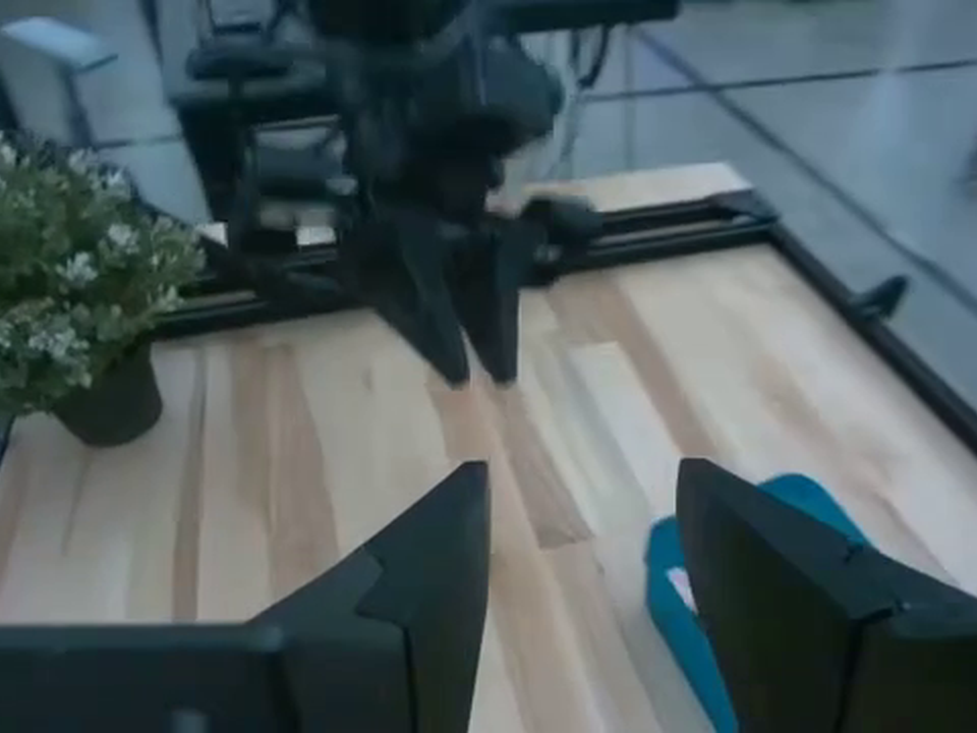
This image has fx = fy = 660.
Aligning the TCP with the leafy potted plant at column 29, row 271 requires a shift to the left.
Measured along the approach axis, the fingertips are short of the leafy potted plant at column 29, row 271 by 11 inches.
